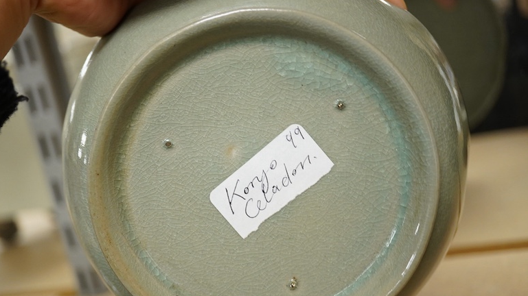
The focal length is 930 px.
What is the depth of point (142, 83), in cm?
34.3
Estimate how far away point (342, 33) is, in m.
0.332
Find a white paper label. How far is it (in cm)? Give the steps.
Position in the image: (270, 180)
Edges: (224, 216), (316, 143)
Size in pixels = √((316 - 224)² + (216 - 143)²) = 117 px
Actual size ≈ 4.4 cm
Depth = focal length · actual size / size in pixels = 930 · 4.4 / 117 = 35.0 cm
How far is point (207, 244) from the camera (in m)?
0.350
